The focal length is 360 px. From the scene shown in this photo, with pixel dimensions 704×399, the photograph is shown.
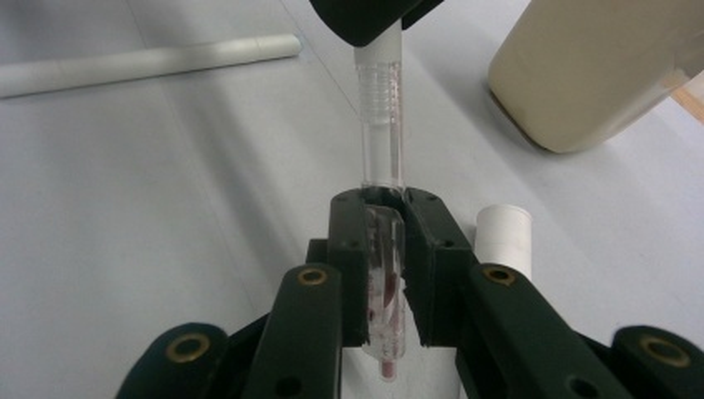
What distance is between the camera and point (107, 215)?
0.140 meters

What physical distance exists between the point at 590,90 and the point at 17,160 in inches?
10.37

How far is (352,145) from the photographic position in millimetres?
192

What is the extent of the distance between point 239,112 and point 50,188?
85 millimetres

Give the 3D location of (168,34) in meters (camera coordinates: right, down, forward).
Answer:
(-0.102, -0.092, 0.201)

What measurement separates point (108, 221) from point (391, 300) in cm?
11.7

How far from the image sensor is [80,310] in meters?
0.121

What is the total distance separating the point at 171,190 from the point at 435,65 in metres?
0.189

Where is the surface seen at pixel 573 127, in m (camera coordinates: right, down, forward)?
(0.125, -0.040, 0.201)

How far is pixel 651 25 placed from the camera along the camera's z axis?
157 millimetres

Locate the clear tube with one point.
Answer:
(381, 167)

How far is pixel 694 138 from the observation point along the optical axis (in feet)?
0.945

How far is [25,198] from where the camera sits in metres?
0.136

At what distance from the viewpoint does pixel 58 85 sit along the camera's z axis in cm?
16.2

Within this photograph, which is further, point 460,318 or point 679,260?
point 679,260

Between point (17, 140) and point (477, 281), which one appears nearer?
point (477, 281)

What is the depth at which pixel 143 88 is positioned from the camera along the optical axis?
17.6cm

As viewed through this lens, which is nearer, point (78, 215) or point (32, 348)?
point (32, 348)
